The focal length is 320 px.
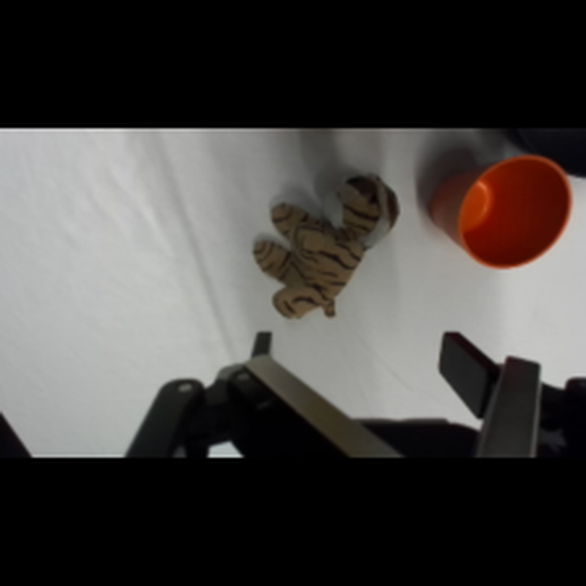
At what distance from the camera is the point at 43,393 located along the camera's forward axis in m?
0.383

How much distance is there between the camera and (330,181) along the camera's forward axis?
296 mm

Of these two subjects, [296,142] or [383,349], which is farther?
[383,349]

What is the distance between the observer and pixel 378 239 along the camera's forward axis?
0.860ft

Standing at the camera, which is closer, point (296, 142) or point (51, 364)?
point (296, 142)

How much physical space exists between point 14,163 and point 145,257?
139 mm

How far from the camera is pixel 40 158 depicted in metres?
0.291

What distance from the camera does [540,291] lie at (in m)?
0.330

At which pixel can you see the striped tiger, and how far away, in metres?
[323,249], 0.250 metres

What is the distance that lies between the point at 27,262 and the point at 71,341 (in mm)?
94

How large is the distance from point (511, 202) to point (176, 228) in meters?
0.307

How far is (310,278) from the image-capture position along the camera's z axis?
0.268 m

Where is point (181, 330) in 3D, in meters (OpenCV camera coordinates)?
(-0.125, 0.038, 0.352)

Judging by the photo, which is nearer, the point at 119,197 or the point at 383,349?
the point at 119,197

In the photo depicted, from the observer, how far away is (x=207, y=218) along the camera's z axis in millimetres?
309

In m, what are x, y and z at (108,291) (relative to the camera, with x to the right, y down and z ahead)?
(-0.197, -0.006, 0.336)

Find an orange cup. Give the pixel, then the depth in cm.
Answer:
(508, 210), 27.7 cm

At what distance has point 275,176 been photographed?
29.5cm

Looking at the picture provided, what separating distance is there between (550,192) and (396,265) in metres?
0.131
